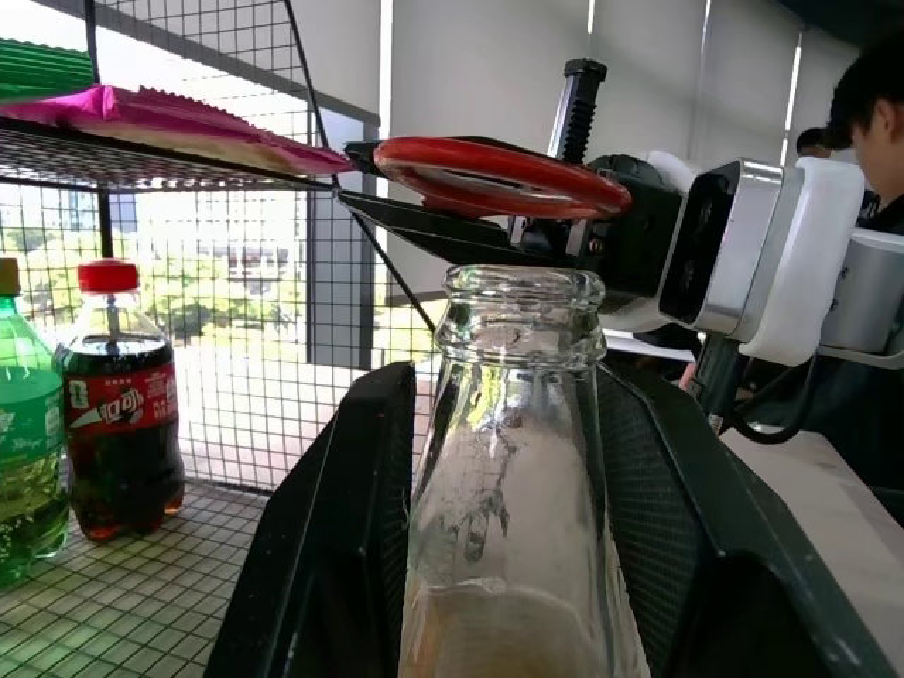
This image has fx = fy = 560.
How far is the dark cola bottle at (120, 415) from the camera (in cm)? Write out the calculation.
Real span ≈ 15.4 cm
Opposite edges: (104, 260), (133, 529)
Apparent span = √((133 − 104)² + (529 − 260)²) = 271 px
Distance = focal length × real span ÷ apparent span = 560 × 15.4 ÷ 271 = 31.8 cm
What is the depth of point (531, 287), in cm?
8.8
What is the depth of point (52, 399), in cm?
27.7
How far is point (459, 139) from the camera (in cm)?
12.6
